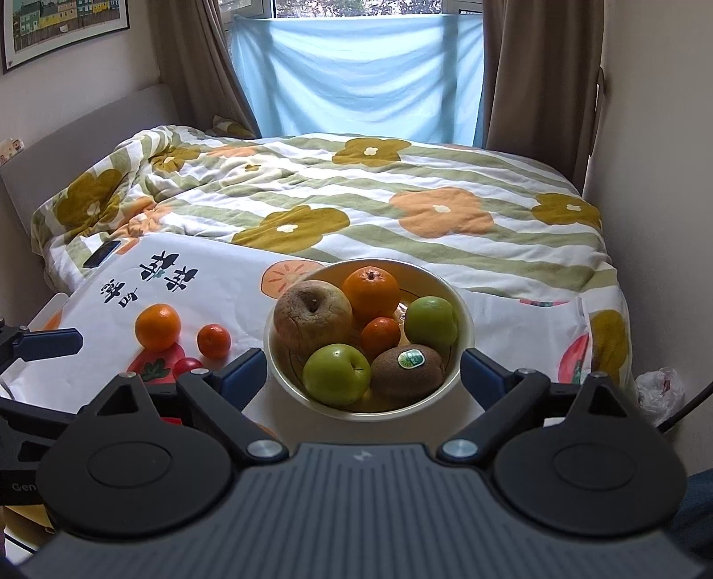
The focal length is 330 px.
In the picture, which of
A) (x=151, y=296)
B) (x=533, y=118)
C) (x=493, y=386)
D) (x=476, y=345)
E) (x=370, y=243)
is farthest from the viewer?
(x=533, y=118)

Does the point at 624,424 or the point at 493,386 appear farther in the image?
the point at 493,386

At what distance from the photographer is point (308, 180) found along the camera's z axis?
42.48 inches

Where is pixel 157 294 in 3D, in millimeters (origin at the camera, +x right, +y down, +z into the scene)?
(-286, 26, 406)

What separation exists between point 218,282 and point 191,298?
4.3 centimetres

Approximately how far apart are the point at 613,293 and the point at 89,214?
5.048 feet

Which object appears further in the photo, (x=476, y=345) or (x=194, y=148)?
(x=194, y=148)

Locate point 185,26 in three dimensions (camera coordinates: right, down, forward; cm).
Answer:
(-93.9, -134.5, 121.0)

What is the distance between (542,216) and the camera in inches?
32.66

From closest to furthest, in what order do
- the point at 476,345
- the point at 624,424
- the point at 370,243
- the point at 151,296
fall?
1. the point at 624,424
2. the point at 476,345
3. the point at 151,296
4. the point at 370,243

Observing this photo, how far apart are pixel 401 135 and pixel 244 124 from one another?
0.87 m

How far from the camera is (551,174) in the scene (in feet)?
3.50

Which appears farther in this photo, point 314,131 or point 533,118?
point 314,131

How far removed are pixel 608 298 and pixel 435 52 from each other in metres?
1.27

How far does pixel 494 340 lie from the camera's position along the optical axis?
12.89 inches

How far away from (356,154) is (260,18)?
3.326ft

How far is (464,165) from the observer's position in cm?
106.1

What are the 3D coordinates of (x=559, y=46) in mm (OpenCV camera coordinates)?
(786, -906, 895)

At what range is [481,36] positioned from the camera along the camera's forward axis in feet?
3.65

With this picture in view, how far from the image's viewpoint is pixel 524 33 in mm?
897

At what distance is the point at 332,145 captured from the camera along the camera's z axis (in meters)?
1.26

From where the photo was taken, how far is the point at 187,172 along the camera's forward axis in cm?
114.9

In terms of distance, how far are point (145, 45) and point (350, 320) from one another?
6.588 feet
